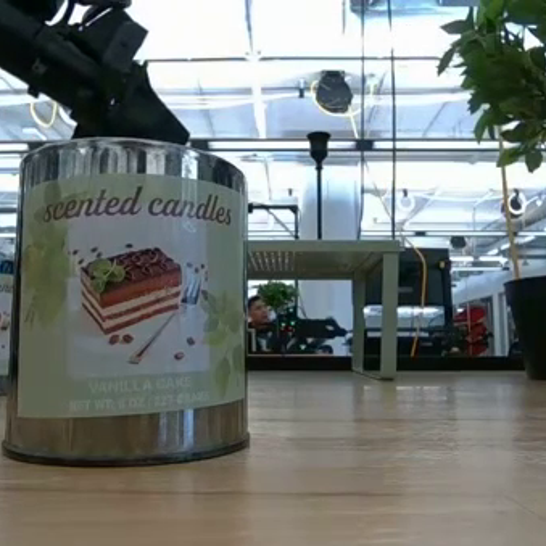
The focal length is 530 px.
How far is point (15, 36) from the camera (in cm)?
45.2
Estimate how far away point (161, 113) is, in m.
0.502
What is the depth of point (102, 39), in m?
0.485
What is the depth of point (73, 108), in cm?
49.3
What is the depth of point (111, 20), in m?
0.495
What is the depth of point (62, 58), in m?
0.466
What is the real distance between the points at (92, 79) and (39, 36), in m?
0.073
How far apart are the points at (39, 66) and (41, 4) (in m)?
0.068
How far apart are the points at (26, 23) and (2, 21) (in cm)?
1.9
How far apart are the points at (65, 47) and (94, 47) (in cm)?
2.5
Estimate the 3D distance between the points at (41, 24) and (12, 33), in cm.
2.7
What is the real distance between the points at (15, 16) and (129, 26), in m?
0.109
